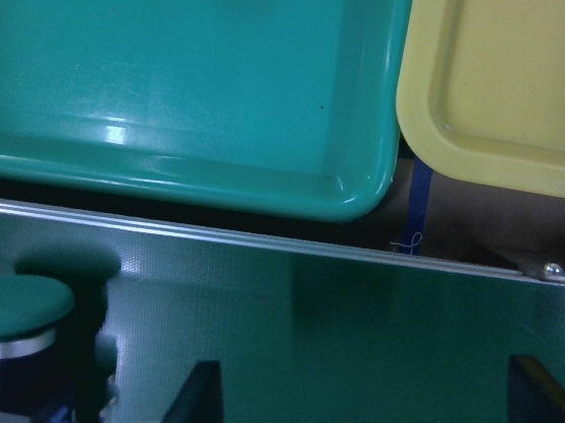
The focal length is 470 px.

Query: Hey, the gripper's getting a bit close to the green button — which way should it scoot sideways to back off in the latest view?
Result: Right.
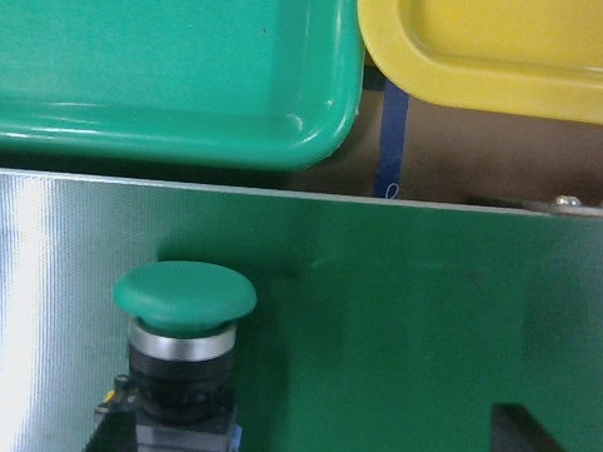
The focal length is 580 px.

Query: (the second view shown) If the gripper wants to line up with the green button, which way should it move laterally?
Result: Left.
